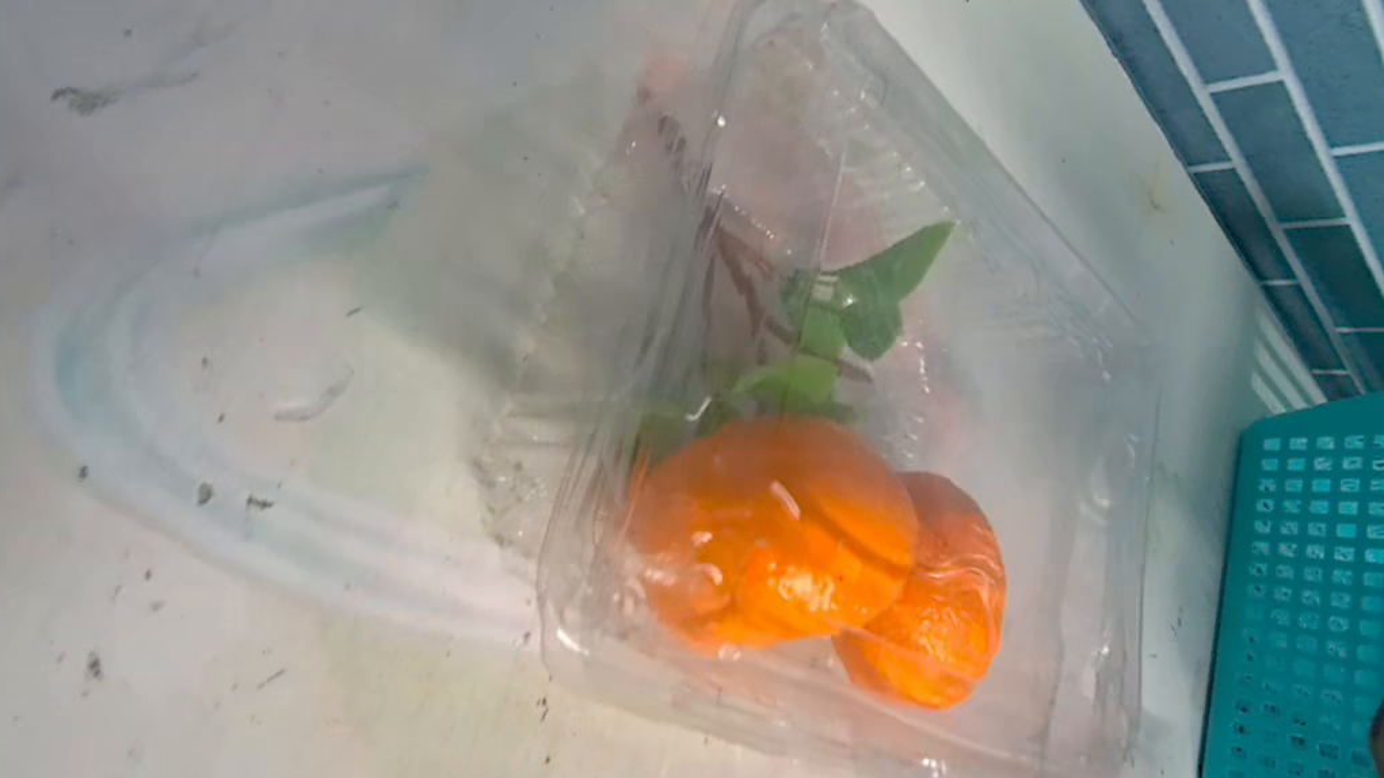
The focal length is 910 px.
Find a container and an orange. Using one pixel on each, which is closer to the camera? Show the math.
Container: at (801, 156), depth ≈ 27.1 cm
Orange: at (918, 652), depth ≈ 22.1 cm
Compare the depths: 22.1 < 27.1
Answer: orange
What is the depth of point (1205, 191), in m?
0.53
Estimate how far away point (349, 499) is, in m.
0.18
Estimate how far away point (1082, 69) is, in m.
0.40
